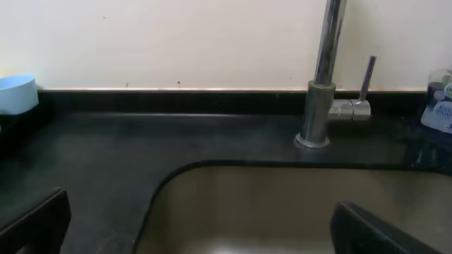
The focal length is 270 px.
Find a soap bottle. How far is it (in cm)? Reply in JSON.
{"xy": [447, 104], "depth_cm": 39.2}
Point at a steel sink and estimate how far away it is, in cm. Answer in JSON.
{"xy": [284, 209], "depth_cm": 40.2}
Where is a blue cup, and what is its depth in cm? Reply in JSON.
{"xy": [11, 93], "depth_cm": 43.9}
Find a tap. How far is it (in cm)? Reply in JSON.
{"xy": [325, 61], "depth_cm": 35.7}
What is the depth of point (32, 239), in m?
0.08
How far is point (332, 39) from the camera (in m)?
0.34
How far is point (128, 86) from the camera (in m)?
0.51
